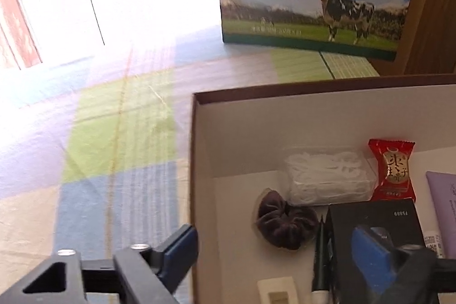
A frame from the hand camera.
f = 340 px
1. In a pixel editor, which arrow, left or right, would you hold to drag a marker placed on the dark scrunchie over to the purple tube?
right
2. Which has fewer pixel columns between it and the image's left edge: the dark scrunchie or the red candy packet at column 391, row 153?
the dark scrunchie
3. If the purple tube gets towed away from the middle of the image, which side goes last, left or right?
left
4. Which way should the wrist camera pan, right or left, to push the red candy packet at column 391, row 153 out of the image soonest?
left
